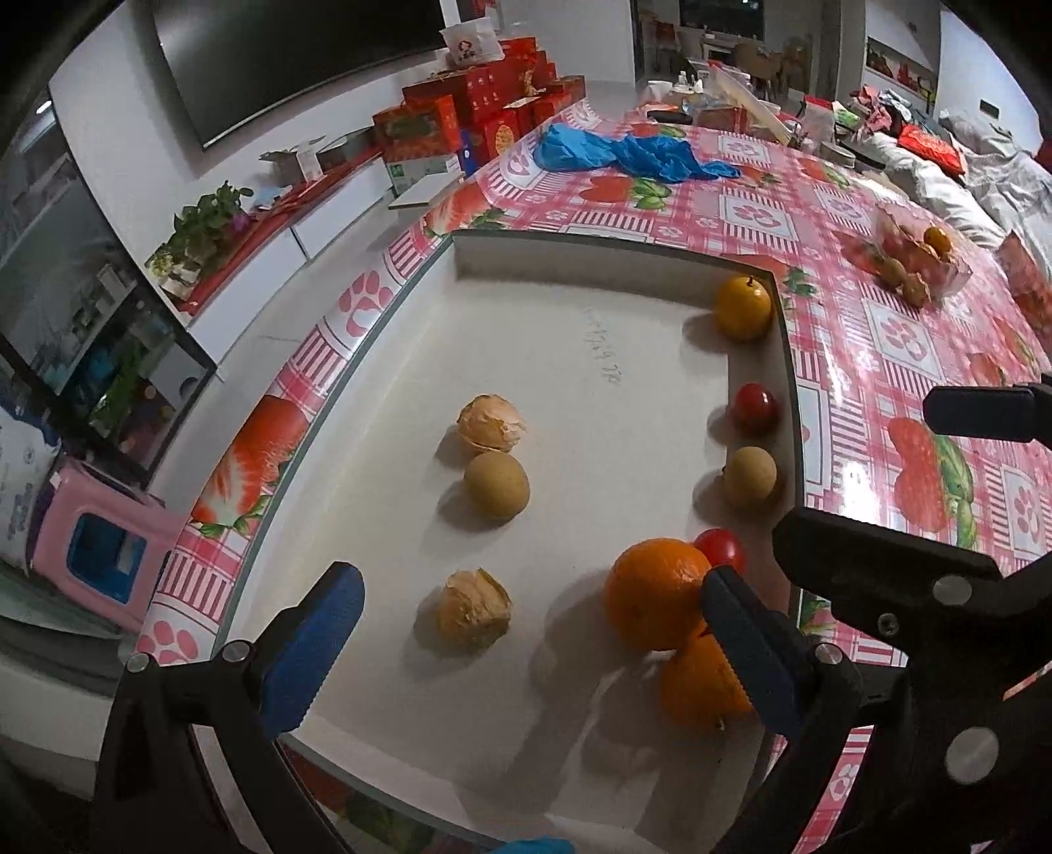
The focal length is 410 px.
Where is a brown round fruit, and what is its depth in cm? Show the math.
Position in the image: (494, 478)
Edges: (478, 455), (516, 514)
Span in the image = √((516 - 478)² + (514 - 455)²) = 70 px
Actual span ≈ 2.8 cm
Distance from the camera = focal length × actual span / span in the image = 410 × 2.8 / 70 = 16.4 cm
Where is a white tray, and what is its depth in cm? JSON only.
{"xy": [542, 734], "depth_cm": 12.4}
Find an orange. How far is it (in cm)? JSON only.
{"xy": [651, 594], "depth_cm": 11.8}
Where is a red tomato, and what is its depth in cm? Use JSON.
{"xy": [717, 544], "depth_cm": 13.4}
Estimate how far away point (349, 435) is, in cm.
19.4
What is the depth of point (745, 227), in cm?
27.7
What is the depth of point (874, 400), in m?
0.18
